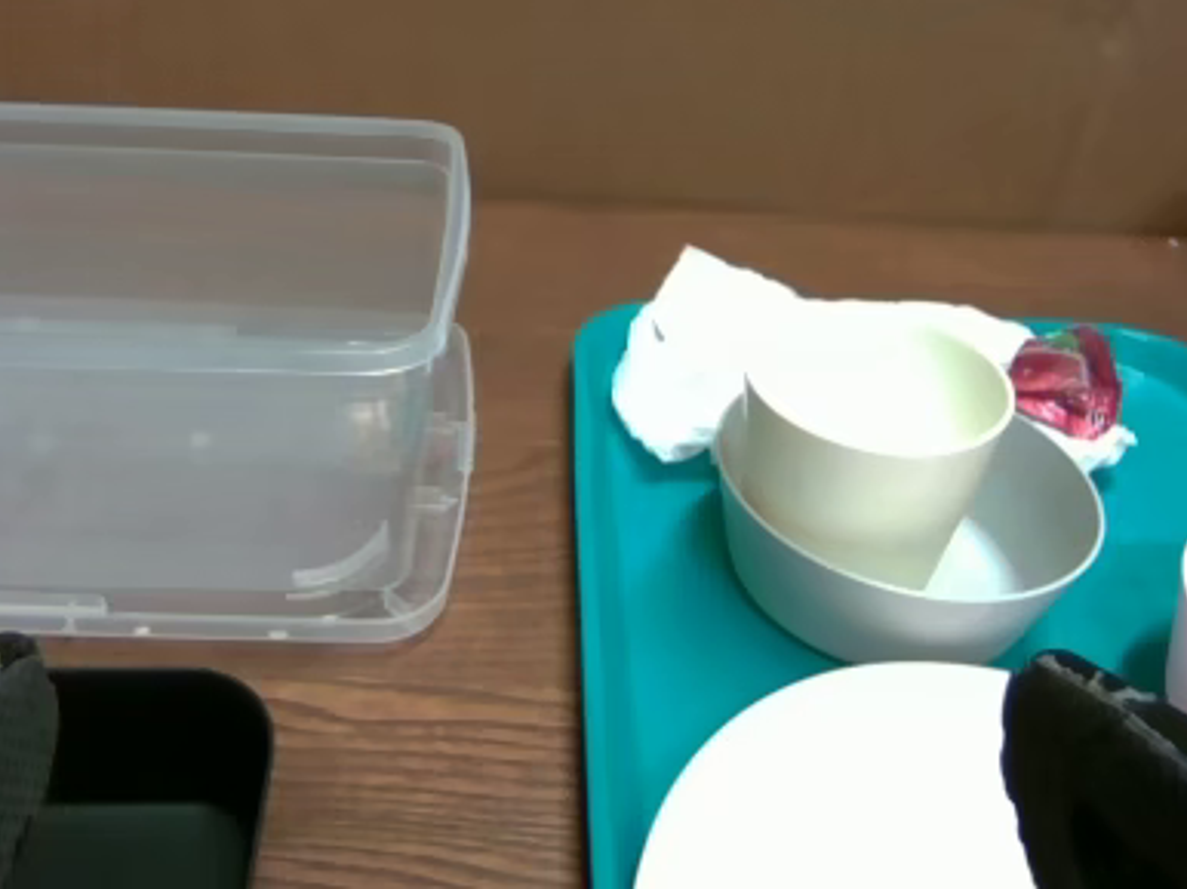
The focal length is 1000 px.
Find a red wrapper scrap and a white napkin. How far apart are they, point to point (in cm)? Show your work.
Red wrapper scrap: pixel (1062, 370), depth ~ 40.3 cm
White napkin: pixel (705, 318), depth ~ 44.2 cm
Offset in the image plane ~ 14.0 cm
Depth offset = 44.2 - 40.3 = 3.9 cm
Distance = sqrt(offset in the image plane**2 + depth offset**2) = sqrt(14.0**2 + 3.9**2) = 14.5 cm
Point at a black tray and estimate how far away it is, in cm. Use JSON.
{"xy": [152, 813], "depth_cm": 25.0}
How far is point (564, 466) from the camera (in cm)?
39.5
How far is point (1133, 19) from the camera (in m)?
0.56
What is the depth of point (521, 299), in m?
0.51
